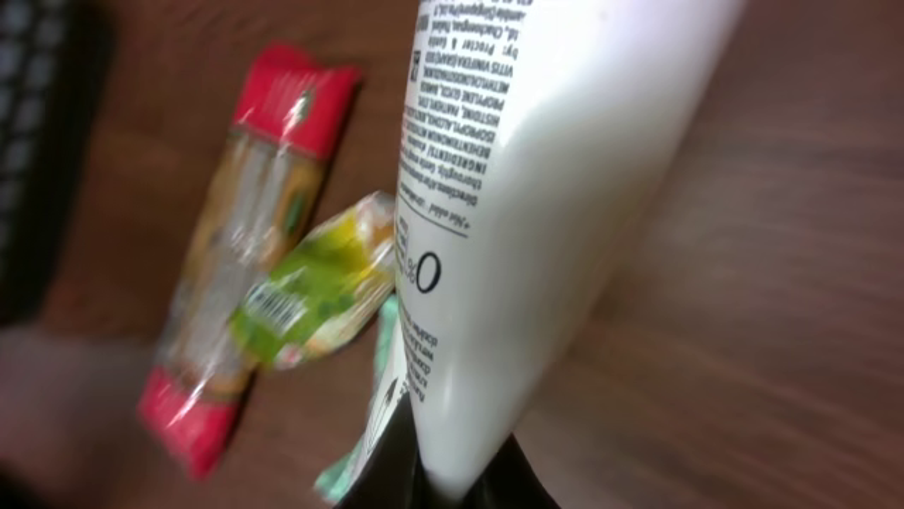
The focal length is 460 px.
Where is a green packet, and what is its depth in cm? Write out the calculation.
Position in the image: (305, 310)
Edges: (294, 250), (365, 323)
Size in the image = sqrt((365 - 294)^2 + (323 - 250)^2) = 102 px
True size: about 6.3 cm
Depth = focal length * true size / size in the image = 460 * 6.3 / 102 = 28.4 cm
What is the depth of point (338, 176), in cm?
32.4
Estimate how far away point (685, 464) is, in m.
0.233
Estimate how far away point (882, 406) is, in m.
0.205
